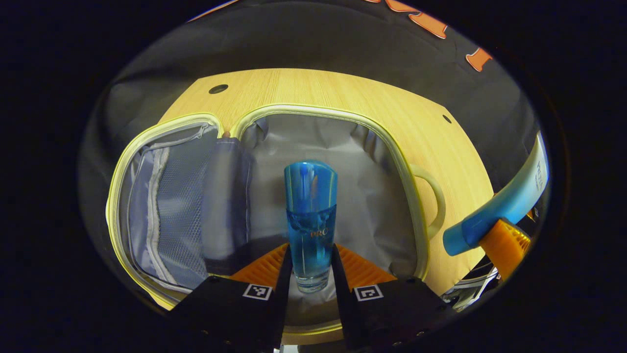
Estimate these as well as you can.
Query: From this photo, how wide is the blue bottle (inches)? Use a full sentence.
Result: To grasp the blue bottle, the gripper must open about 1.3 in.
